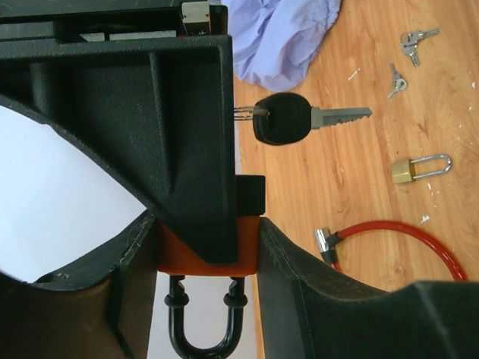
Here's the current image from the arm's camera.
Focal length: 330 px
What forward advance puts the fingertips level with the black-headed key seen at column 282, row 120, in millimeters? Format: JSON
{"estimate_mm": 25}

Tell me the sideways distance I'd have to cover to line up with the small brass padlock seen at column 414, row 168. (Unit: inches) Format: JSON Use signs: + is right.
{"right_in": 10.5}

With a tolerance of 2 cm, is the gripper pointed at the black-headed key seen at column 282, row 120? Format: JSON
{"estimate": false}

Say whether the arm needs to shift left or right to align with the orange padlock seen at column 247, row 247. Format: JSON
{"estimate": "right"}

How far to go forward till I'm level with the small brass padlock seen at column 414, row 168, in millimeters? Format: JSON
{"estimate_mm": 212}

